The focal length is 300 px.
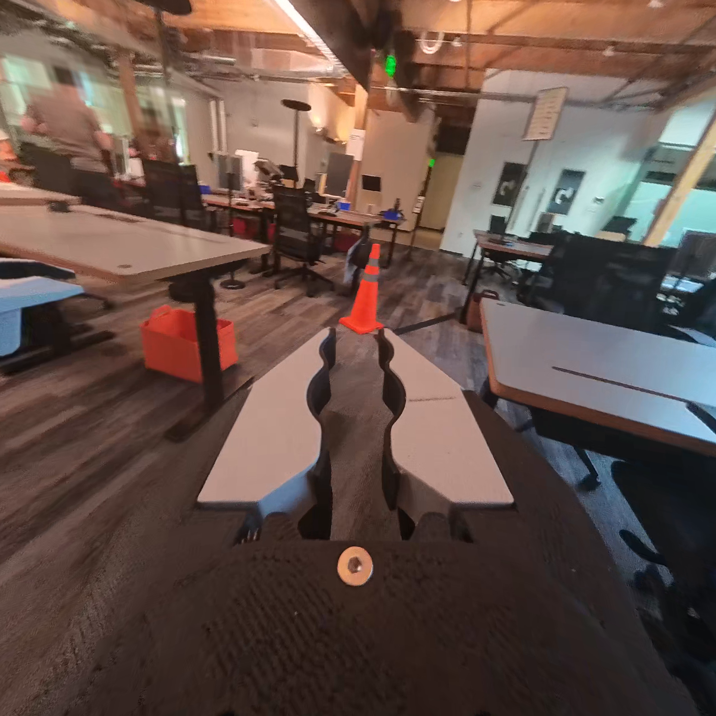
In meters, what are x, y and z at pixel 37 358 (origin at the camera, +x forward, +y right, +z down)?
(1.621, -1.729, 0.001)

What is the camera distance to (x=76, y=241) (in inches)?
42.51

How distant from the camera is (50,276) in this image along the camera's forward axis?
25.3cm

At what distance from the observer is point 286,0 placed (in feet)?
8.667

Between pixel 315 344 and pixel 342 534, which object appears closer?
pixel 315 344

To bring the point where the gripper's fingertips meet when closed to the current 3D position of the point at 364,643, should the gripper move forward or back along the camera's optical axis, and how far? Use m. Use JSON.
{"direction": "back", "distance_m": 0.111}

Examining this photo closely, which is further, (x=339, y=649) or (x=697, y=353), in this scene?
(x=697, y=353)

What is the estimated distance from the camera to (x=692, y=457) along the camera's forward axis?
0.656 meters

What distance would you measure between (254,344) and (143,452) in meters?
1.044

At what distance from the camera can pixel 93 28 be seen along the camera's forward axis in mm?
4774

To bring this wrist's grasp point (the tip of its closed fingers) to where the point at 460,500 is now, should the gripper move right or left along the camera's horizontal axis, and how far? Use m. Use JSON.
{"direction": "right", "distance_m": 0.022}

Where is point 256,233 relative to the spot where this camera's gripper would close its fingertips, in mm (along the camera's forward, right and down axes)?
(4547, -1584, -1938)

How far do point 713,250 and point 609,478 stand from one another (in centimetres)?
183.4

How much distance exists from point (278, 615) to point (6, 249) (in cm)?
147.3

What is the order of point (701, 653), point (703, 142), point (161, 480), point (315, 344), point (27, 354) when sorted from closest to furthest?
1. point (161, 480)
2. point (315, 344)
3. point (701, 653)
4. point (27, 354)
5. point (703, 142)

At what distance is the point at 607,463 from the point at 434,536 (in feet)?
6.762

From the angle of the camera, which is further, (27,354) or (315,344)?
(27,354)

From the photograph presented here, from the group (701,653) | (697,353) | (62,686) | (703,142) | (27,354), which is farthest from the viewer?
(703,142)

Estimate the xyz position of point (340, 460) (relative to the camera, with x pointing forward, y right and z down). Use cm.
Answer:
(134.8, -7.9, 45.9)

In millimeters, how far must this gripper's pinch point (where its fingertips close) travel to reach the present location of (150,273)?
1026

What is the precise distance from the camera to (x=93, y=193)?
121.59 inches

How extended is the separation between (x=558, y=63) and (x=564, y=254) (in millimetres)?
5940

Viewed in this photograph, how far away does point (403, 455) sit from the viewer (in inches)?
2.91

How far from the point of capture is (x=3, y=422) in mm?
1277

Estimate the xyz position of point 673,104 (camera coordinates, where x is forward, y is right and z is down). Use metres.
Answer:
(4.860, 5.101, -4.106)

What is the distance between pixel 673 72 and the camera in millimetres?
4650

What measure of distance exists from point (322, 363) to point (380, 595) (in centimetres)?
7.2
